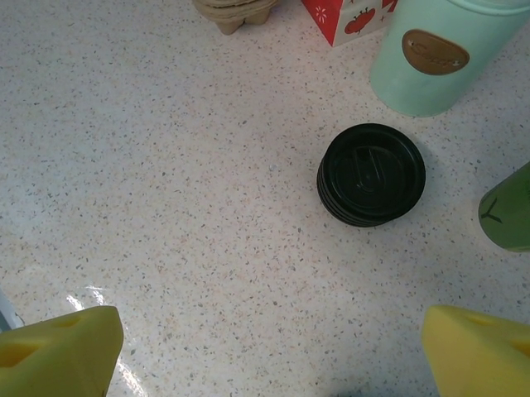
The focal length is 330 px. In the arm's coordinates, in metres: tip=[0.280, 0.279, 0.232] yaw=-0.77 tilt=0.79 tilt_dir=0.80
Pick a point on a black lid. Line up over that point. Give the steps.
Black lid: at (370, 179)
Spot straight below the gripper: (270, 317)
Gap right in the image ≈ 0.093 m
Gap up in the image ≈ 0.118 m
Image right, in the arm's axes = (cos(yaw), sin(yaw)) = (cos(-0.77), sin(-0.77)) = (0.718, -0.696)
Image up, in the arm's axes = (-sin(yaw), cos(yaw)) = (0.696, 0.718)
Move = gap right · image right + gap up · image up = 0.093 · (0.718, -0.696) + 0.118 · (0.696, 0.718) = (0.149, 0.020) m
Goal = tip + move = (0.280, 0.279) + (0.149, 0.020) = (0.429, 0.299) m
Distance to move = √(0.149² + 0.020²) = 0.150 m
Lined up already (within 0.02 m)? 0.150 ≥ 0.02, so no
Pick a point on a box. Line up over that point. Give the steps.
Box: at (343, 20)
Spot straight below the gripper: (270, 317)
Gap right in the image ≈ 0.085 m
Gap up in the image ≈ 0.308 m
Image right, in the arm's axes = (cos(yaw), sin(yaw)) = (cos(-0.77), sin(-0.77)) = (0.718, -0.696)
Image up, in the arm's axes = (-sin(yaw), cos(yaw)) = (0.696, 0.718)
Move = gap right · image right + gap up · image up = 0.085 · (0.718, -0.696) + 0.308 · (0.696, 0.718) = (0.275, 0.162) m
Goal = tip + move = (0.280, 0.279) + (0.275, 0.162) = (0.555, 0.441) m
Distance to move = √(0.275² + 0.162²) = 0.319 m
Lined up already (within 0.02 m)? 0.319 ≥ 0.02, so no
